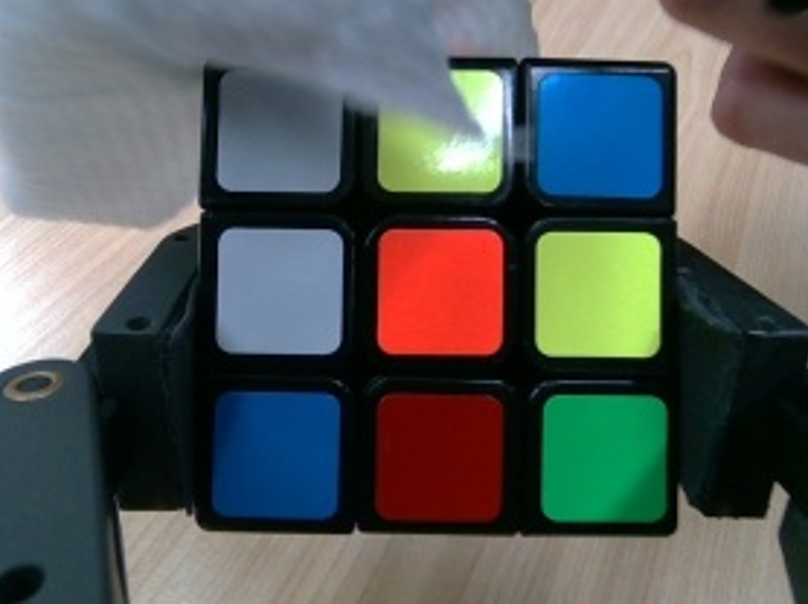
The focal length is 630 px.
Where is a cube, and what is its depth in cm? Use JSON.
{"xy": [437, 291], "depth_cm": 8.2}
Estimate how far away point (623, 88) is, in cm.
8.2
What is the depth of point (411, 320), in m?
0.082
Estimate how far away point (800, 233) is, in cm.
21.9
